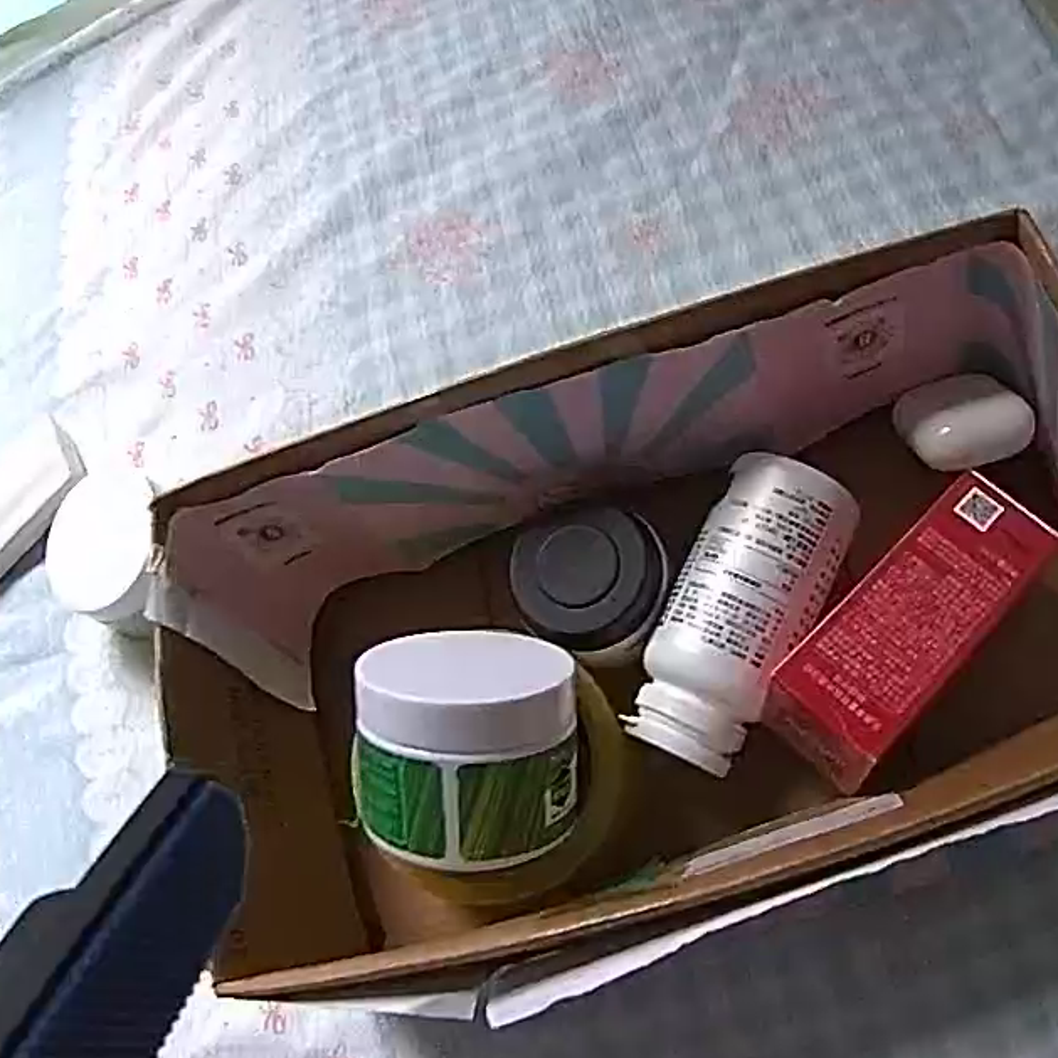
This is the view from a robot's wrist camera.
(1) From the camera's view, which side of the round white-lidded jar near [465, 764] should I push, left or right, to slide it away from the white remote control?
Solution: Left.
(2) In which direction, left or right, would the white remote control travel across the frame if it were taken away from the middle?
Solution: Left.
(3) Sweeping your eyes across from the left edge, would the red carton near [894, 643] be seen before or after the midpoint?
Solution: After.
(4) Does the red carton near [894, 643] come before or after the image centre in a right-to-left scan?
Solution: Before.
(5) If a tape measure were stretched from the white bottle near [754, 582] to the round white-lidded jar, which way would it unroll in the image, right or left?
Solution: Left.
